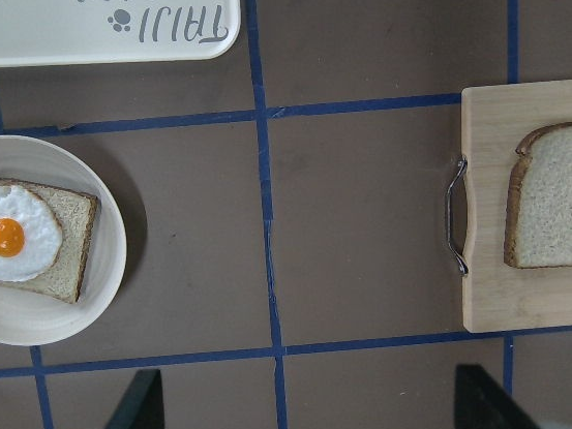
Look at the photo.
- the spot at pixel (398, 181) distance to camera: 46.4 centimetres
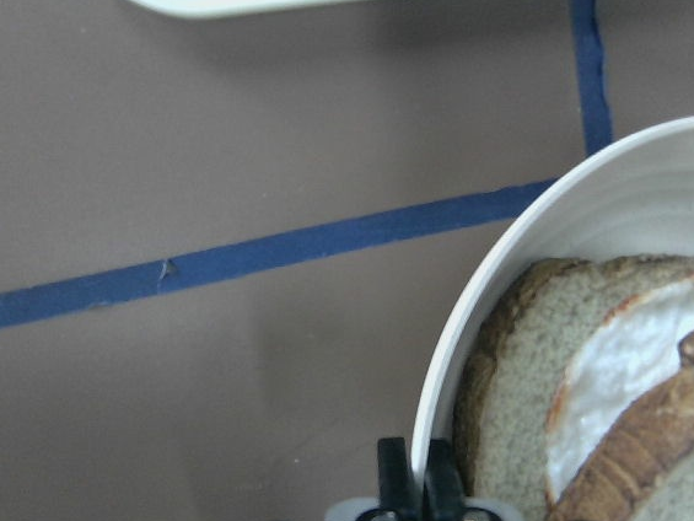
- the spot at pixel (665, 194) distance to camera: 18.5 centimetres
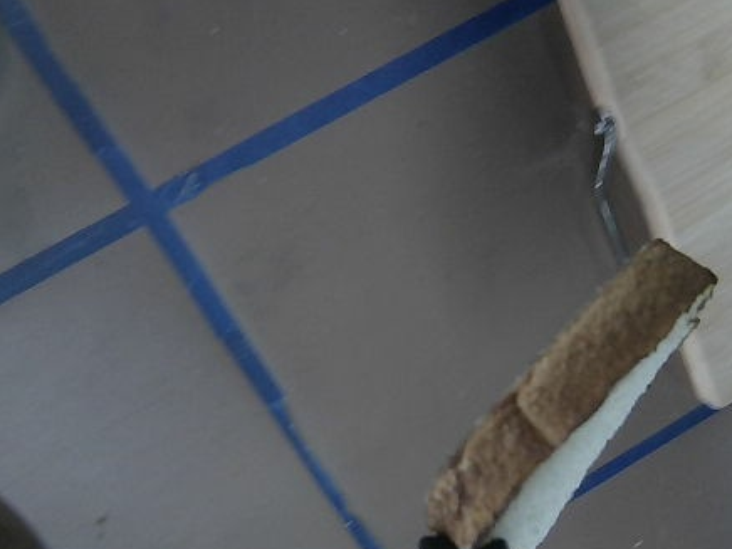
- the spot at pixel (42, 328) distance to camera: 31.9 centimetres
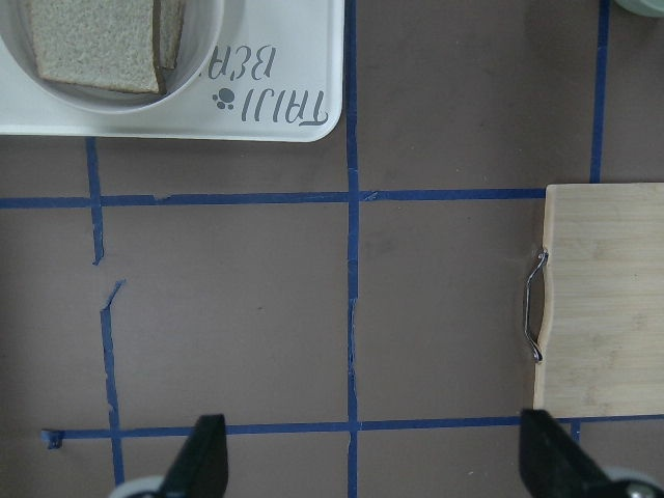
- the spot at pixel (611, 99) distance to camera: 45.9 centimetres
